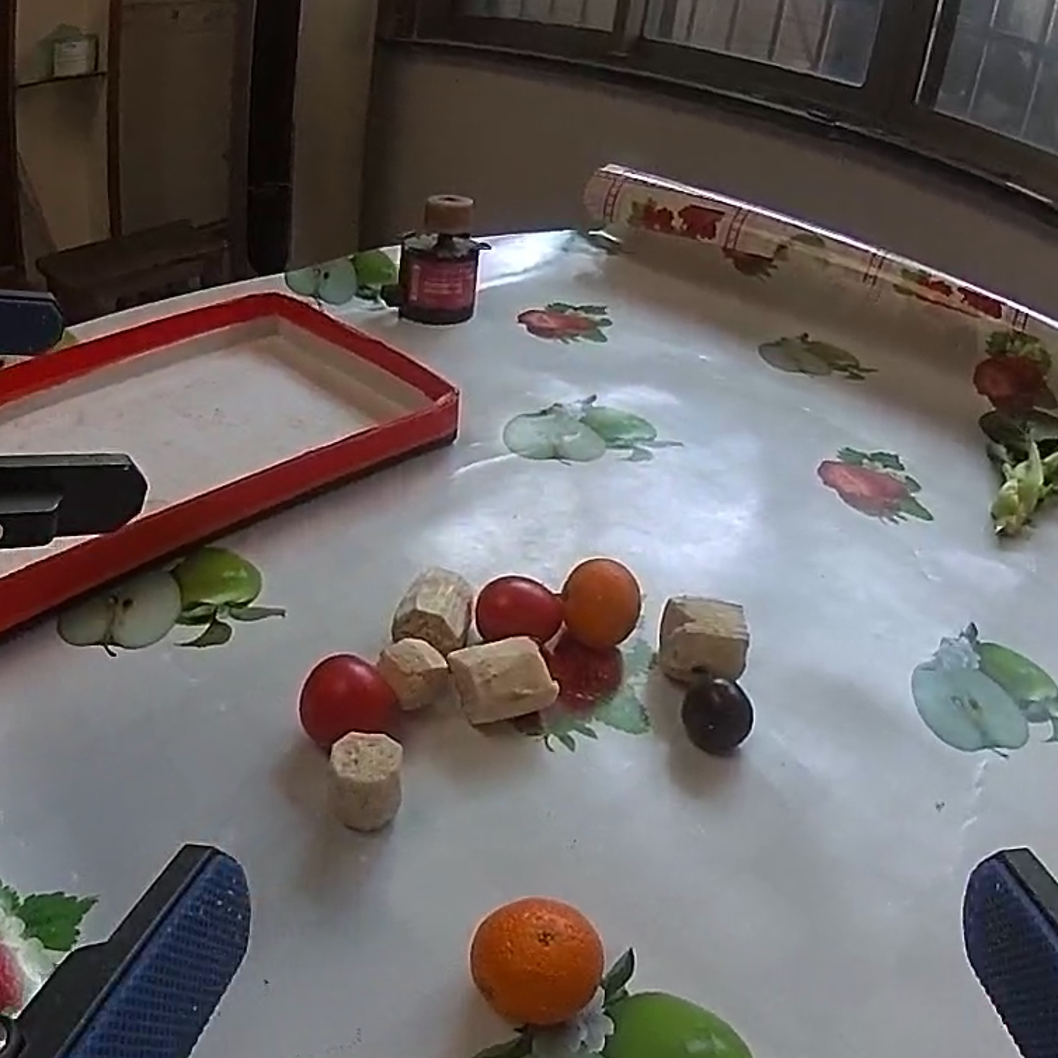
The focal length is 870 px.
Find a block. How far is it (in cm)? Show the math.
Pixel: (505, 679)
Opposite edges: (455, 691), (548, 669)
Size in pixels = √((548 − 455)² + (691 − 669)²) = 96 px
Real size ≈ 3.4 cm
Distance = focal length × real size / size in pixels = 870 × 3.4 / 96 = 30.8 cm
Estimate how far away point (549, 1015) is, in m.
0.214
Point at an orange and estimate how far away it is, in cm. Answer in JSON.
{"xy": [536, 959], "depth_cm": 21.4}
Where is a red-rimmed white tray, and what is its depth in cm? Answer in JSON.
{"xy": [247, 400], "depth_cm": 46.9}
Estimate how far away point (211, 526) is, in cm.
35.9
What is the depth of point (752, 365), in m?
0.621
